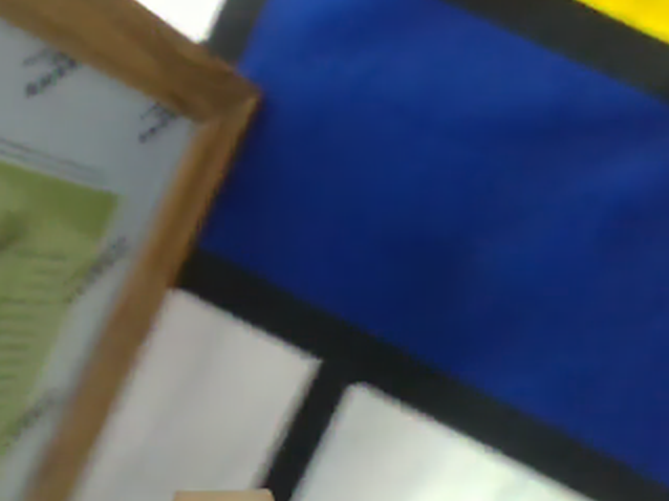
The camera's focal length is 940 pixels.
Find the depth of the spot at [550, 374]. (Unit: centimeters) Approx. 46.7 centimeters.
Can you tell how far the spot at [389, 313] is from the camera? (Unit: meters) Approx. 0.470 meters.
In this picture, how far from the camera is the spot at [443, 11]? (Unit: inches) Approx. 18.1 inches.
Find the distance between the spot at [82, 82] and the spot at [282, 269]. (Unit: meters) Approx. 0.155 meters.
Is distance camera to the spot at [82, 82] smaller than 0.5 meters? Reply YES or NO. YES.
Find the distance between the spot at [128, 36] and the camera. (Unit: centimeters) Approx. 35.5 centimeters.
